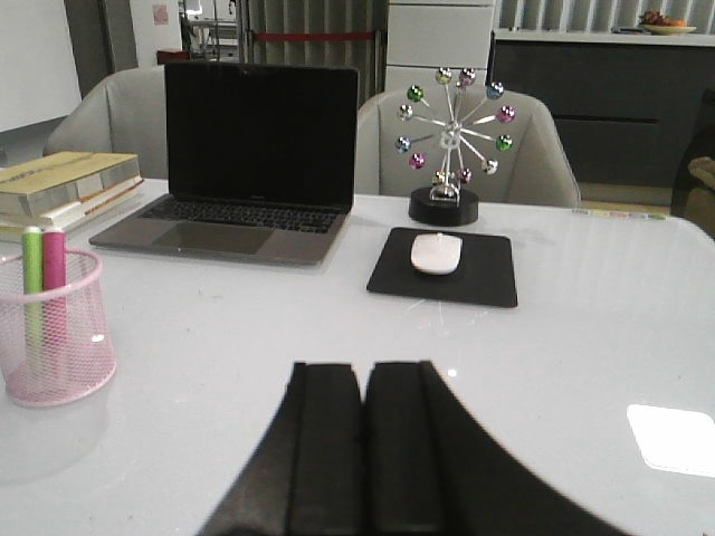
| the surface at (583,242) ↔ the surface at (470,439) distance | 0.730 meters |
| front-most of the surface at (457,359), the surface at (637,443) | the surface at (637,443) |
| estimated depth of the surface at (248,345) | 0.510 meters |
| which farther the surface at (105,467) vs the surface at (535,310) | the surface at (535,310) |
| the surface at (470,439) range from camera | 0.086 meters |
